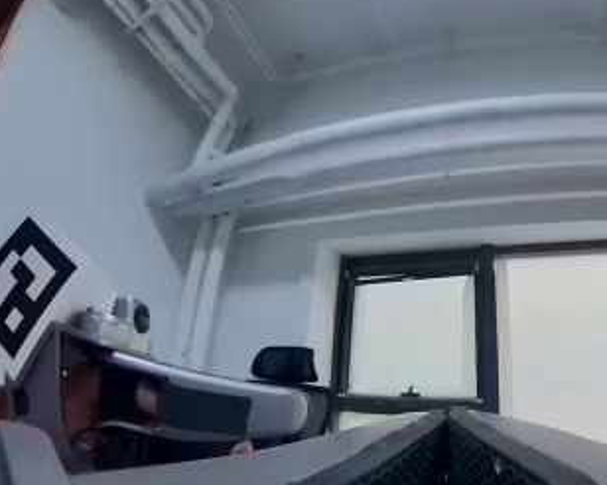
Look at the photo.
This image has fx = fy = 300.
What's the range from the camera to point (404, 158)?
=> approximately 1.26 m
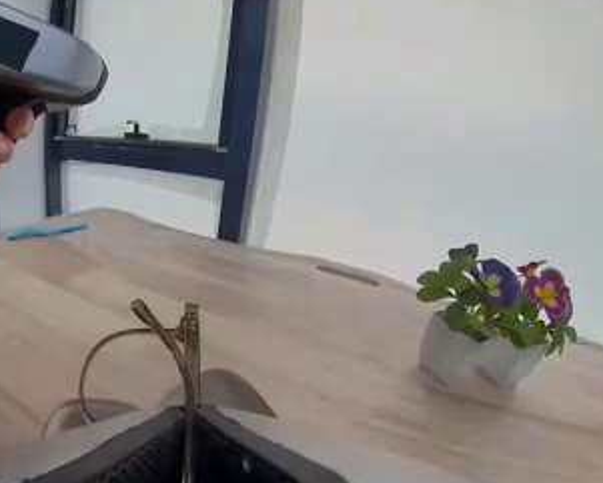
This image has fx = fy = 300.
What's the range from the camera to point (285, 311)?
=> approximately 0.43 m
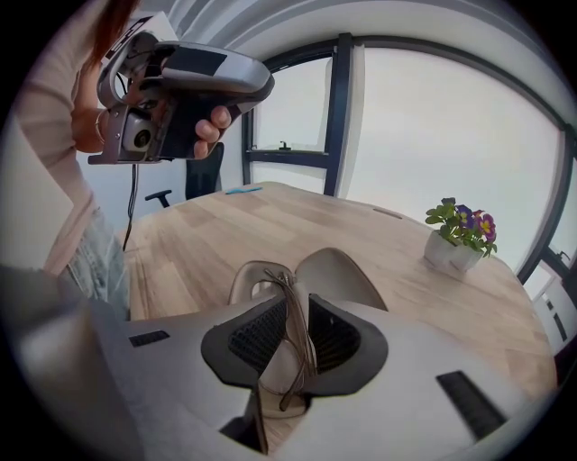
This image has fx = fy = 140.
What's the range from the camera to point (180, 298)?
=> approximately 0.15 m
